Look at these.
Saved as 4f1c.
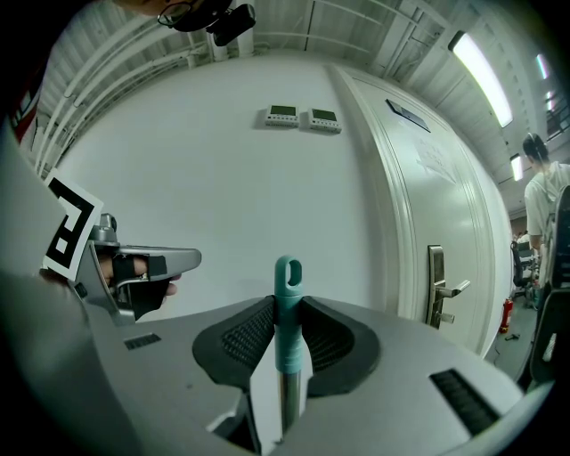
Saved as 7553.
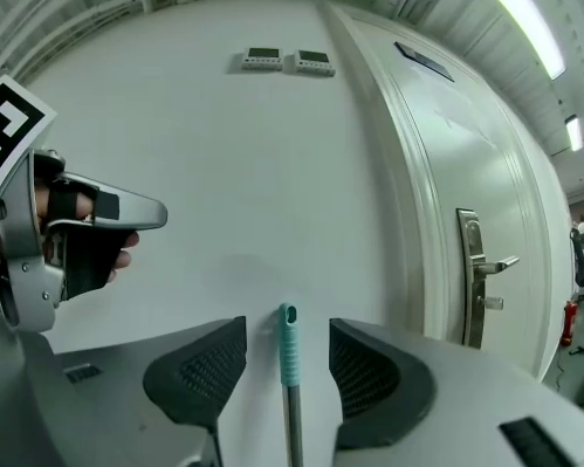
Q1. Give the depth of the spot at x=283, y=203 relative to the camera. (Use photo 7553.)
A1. 23.6 centimeters

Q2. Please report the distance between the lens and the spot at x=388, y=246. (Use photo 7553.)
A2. 25.1 centimeters

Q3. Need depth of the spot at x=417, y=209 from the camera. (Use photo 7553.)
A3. 23.8 centimeters

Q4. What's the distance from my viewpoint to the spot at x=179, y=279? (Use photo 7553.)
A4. 19.7 centimeters

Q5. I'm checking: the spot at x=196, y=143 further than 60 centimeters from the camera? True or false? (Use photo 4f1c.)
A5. false

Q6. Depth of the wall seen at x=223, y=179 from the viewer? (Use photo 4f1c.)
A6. 24.8 centimeters

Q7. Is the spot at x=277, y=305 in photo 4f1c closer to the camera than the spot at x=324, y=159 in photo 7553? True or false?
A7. true

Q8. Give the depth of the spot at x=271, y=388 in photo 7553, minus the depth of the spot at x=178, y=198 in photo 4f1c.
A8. -4.3 centimeters

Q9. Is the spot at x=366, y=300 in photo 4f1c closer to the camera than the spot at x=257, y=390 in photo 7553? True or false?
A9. false

